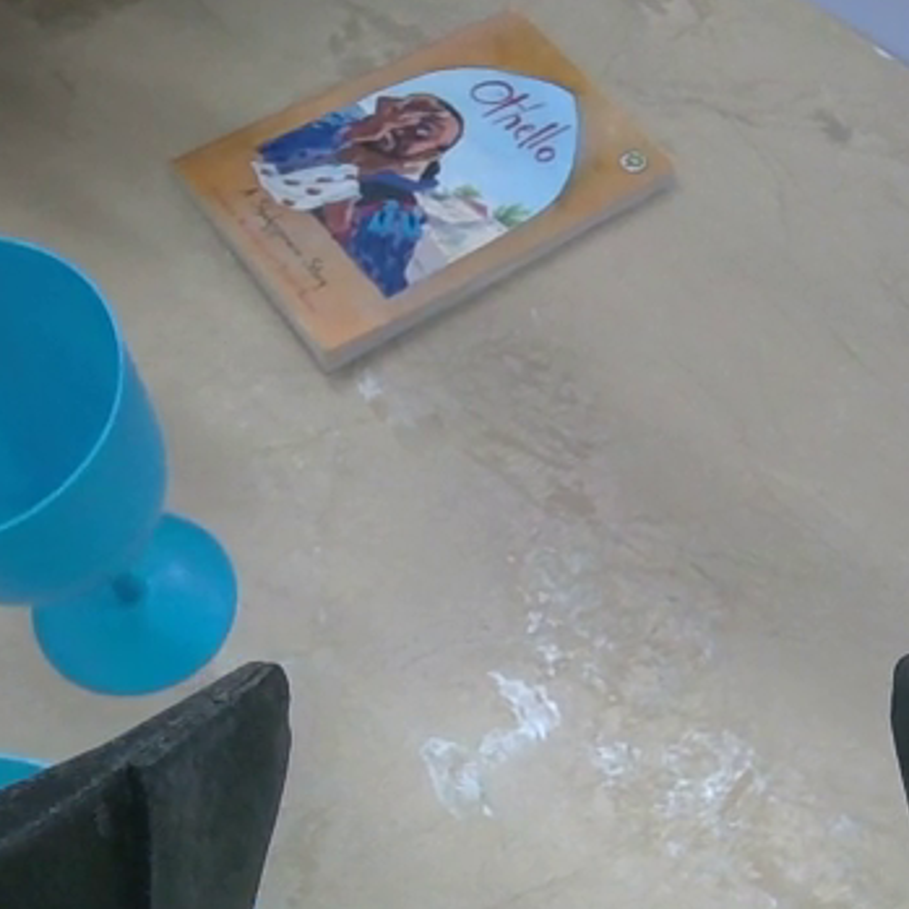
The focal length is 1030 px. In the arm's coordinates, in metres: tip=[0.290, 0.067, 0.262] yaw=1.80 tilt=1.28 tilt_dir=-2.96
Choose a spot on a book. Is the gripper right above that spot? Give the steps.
Book: pixel (405, 186)
Going straight down, the gripper lands at: (483, 858)
Gap right in the image ≈ -0.047 m
Gap up in the image ≈ 0.297 m
Image right, in the arm's axes = (cos(yaw), sin(yaw)) = (cos(1.80), sin(1.80)) = (-0.227, 0.974)
Image up, in the arm's axes = (-sin(yaw), cos(yaw)) = (-0.974, -0.227)
Move = gap right × image right + gap up × image up = -0.047 × (-0.227, 0.974) + 0.297 × (-0.974, -0.227) = (-0.279, -0.113) m
New position = tip + move = (0.290, 0.067) + (-0.279, -0.113) = (0.011, -0.046) m
Distance to move = √((-0.279)² + (-0.113)²) = 0.301 m
Lined up (within 0.02 m)? 0.301 ≥ 0.02, so no
